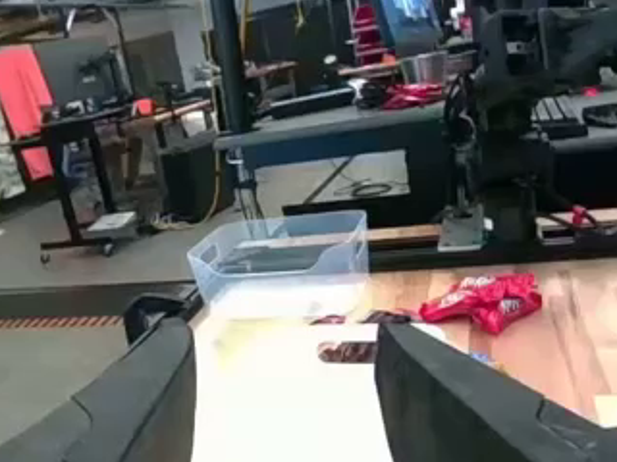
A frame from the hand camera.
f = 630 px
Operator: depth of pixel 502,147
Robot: roughly 70.3 centimeters
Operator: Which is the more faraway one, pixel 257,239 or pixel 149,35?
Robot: pixel 149,35
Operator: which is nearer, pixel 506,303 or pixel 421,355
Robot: pixel 421,355
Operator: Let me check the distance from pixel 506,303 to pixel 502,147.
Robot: roughly 18.6 centimeters
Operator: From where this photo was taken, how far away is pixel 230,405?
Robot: roughly 41.7 centimeters
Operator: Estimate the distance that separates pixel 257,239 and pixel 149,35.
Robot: roughly 507.9 centimeters
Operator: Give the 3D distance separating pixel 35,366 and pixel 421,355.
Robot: roughly 291.4 centimeters
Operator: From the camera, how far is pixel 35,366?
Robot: roughly 266.2 centimeters
